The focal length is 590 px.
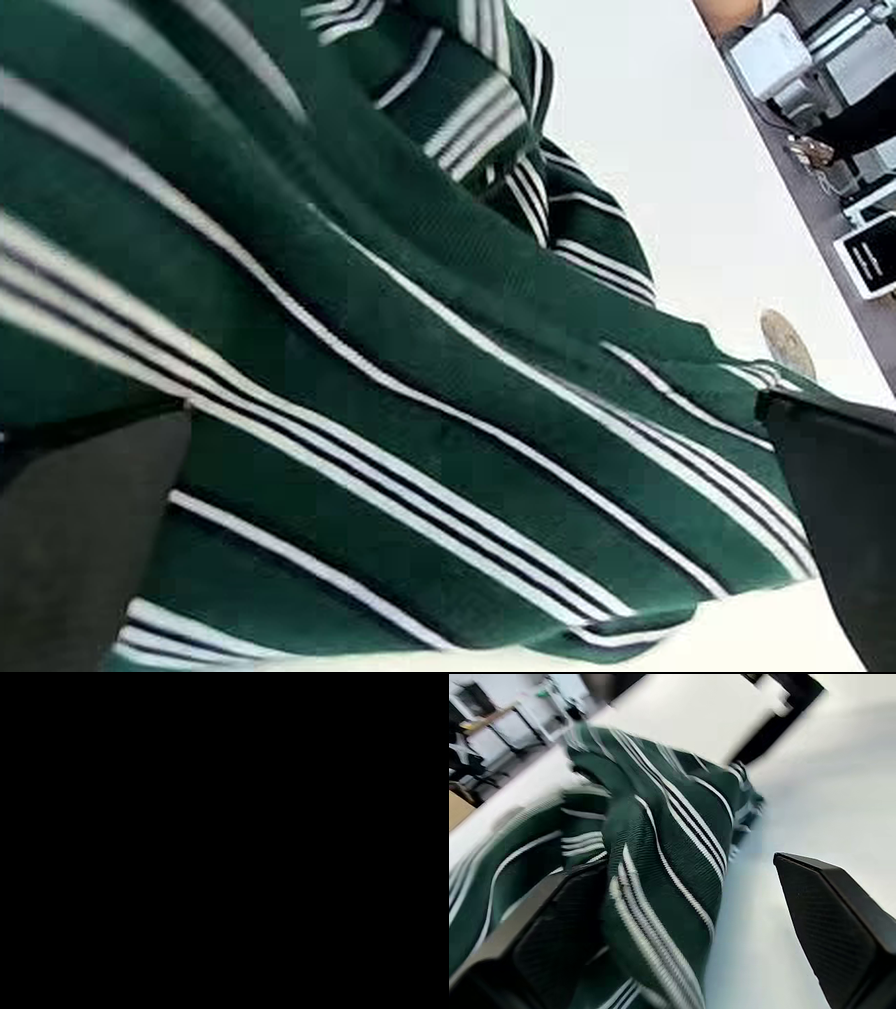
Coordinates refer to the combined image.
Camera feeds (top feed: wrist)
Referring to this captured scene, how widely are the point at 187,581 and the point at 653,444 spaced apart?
9.9 cm

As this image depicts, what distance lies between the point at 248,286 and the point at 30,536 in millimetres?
56

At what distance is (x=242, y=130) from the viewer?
4.43 inches

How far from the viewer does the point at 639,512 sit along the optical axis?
0.13 m

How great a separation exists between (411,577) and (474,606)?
16mm

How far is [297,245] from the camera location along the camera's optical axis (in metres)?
0.11

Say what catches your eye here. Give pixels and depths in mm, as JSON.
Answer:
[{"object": "T-shirt", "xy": [370, 315], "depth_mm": 116}]

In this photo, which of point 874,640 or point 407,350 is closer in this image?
point 874,640

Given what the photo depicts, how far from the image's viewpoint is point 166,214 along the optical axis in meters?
0.10

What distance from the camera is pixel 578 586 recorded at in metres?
0.13

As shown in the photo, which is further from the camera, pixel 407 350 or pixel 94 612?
pixel 407 350

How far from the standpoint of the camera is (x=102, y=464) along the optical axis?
7.3 centimetres

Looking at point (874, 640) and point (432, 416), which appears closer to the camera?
point (874, 640)

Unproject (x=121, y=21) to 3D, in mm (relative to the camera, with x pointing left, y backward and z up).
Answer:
(54, -104, 52)

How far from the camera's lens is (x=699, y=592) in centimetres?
13.8

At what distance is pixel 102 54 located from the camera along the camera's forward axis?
0.333 ft

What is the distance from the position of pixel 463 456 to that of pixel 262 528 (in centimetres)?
4.0

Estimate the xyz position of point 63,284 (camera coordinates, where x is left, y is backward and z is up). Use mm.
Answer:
(59, -97, 8)
